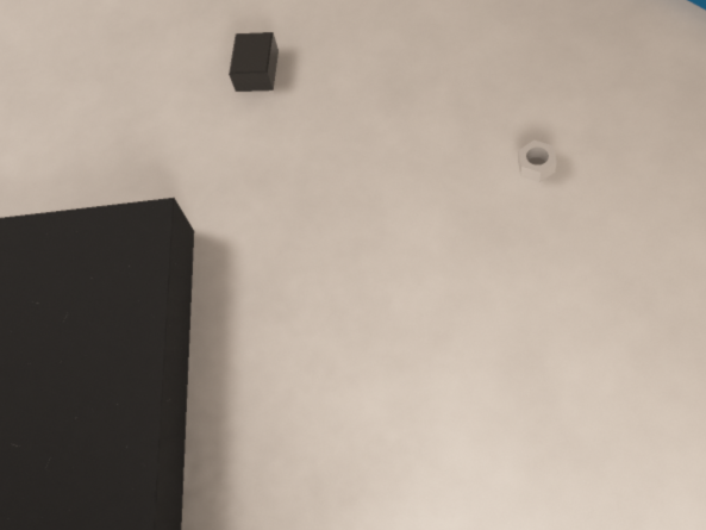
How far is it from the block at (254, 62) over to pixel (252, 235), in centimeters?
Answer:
15.1
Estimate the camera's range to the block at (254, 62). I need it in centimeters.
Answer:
67.3
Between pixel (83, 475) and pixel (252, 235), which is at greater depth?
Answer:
pixel (252, 235)
